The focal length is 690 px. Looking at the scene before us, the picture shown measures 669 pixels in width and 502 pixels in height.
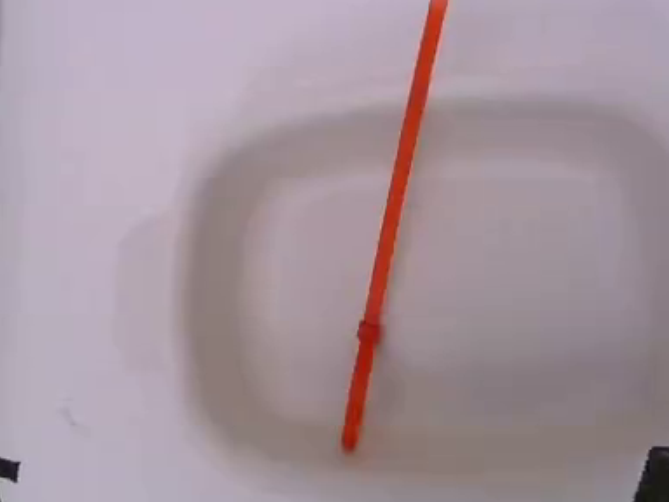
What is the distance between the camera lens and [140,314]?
30.5 cm

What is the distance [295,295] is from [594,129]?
134mm

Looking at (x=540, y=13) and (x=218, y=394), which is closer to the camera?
(x=218, y=394)

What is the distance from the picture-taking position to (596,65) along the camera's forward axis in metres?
0.275

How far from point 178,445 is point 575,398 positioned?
163 mm

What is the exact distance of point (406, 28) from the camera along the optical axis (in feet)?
0.974

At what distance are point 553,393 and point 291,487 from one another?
11.0 cm

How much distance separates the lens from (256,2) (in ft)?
1.037

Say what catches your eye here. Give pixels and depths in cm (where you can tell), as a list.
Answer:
- bowl (544, 288): 26.5 cm
- tie (394, 197)

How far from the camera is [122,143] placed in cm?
32.1

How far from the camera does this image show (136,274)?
309mm

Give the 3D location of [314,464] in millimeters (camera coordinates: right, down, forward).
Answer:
(-8, 84, 271)

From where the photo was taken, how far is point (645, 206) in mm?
254

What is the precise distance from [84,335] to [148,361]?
0.115 ft

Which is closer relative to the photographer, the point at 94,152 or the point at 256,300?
the point at 256,300

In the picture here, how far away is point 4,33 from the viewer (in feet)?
1.138

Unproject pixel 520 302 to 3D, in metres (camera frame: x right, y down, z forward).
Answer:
(0.072, 0.020, 0.267)

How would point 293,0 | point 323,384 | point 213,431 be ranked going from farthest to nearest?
1. point 293,0
2. point 323,384
3. point 213,431
